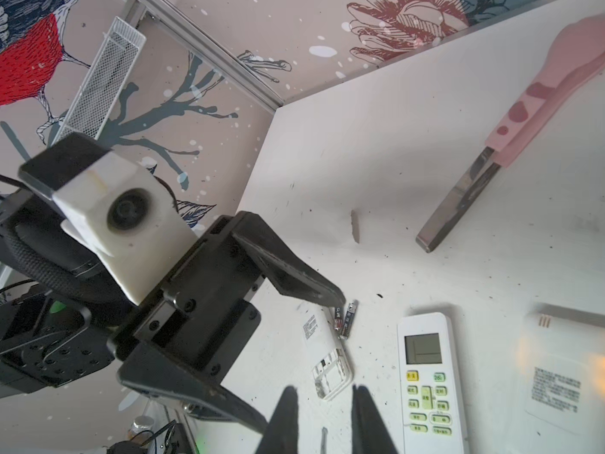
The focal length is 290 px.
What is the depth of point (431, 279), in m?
0.309
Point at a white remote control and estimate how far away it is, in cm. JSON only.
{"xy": [435, 433], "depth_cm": 24.2}
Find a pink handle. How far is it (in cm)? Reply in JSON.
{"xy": [581, 54], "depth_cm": 24.9}
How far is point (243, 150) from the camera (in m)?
0.816
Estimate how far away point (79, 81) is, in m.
0.594
